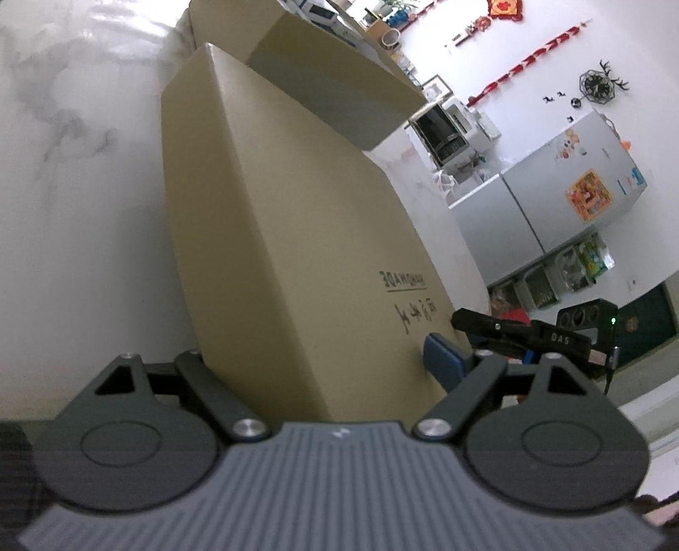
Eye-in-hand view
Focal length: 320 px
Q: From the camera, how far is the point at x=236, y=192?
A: 3.6 inches from the camera.
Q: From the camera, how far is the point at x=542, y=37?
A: 62.9 inches from the camera.
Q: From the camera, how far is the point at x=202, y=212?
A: 3.7 inches from the camera.
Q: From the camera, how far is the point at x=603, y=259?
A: 50.5 inches from the camera.
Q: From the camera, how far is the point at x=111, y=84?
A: 6.5 inches from the camera.
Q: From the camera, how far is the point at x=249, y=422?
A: 2.5 inches from the camera.
